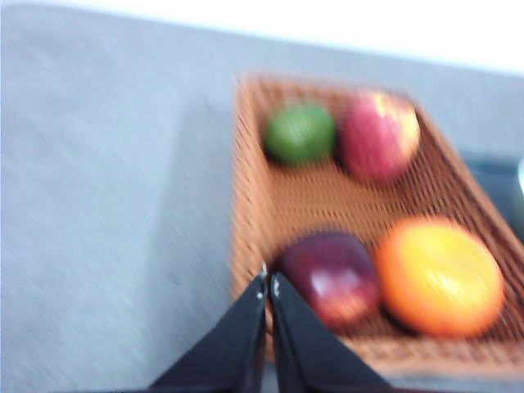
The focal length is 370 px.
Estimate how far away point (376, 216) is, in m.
0.34
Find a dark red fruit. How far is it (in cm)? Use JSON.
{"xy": [332, 277], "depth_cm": 20.4}
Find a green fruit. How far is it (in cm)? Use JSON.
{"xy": [300, 133], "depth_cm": 33.2}
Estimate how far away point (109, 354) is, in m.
0.22
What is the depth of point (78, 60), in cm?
49.0
